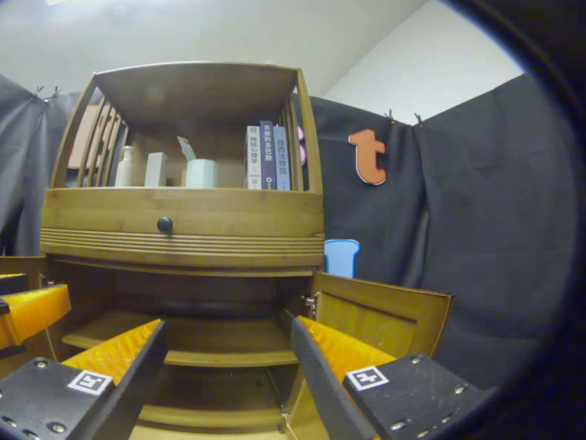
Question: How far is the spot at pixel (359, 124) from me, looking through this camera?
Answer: around 939 millimeters

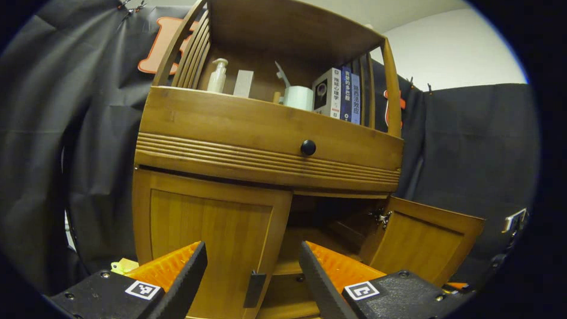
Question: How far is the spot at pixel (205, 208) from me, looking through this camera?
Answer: around 276 millimeters

